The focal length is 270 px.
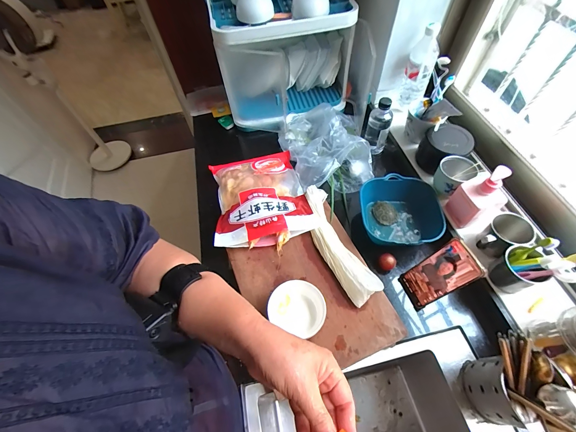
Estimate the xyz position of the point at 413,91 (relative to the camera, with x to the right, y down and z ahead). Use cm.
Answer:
(36.2, -36.1, 78.5)

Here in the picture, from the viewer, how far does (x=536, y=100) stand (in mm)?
704

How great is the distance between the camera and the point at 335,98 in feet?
3.00

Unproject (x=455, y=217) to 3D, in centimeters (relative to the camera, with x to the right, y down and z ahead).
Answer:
(37.7, 0.4, 60.8)

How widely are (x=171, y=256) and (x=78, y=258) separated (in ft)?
0.37

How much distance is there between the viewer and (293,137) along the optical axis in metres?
0.88

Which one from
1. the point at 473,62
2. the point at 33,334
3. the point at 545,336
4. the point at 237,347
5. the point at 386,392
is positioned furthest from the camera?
the point at 473,62

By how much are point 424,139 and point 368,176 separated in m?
0.16

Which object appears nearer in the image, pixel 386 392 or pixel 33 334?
pixel 33 334

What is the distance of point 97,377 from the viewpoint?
0.20 metres

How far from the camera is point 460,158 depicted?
2.022 feet

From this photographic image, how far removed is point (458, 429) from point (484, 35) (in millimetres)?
1011

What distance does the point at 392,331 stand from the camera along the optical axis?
529mm

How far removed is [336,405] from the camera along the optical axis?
10.63 inches

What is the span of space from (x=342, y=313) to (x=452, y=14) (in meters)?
0.76

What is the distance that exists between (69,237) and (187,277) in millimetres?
121

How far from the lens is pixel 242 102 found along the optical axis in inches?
34.92

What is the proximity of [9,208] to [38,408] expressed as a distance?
0.456 ft

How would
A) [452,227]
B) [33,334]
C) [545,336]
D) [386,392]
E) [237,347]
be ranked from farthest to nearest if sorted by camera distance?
[386,392], [452,227], [545,336], [237,347], [33,334]

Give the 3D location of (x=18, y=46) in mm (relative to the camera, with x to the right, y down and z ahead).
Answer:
(-1261, -794, 1276)

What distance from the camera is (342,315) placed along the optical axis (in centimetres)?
54.9

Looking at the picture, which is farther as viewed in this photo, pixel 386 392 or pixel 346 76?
pixel 346 76
